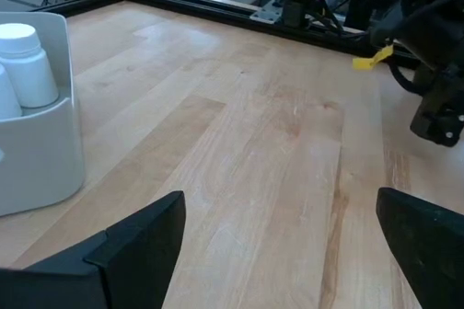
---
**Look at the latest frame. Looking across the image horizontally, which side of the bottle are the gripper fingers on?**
Right

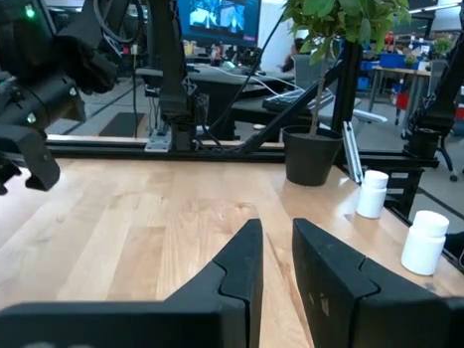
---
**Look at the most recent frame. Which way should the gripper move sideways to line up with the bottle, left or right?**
Right

